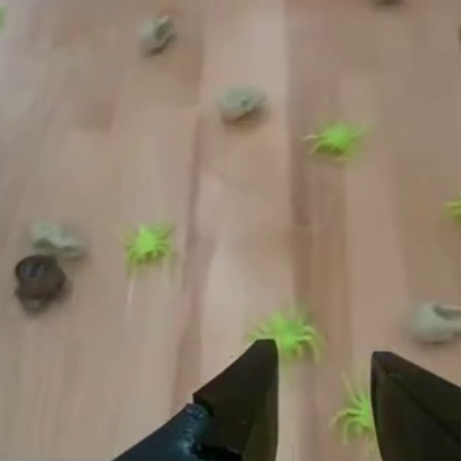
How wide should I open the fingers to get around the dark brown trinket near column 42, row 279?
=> 0.021 meters
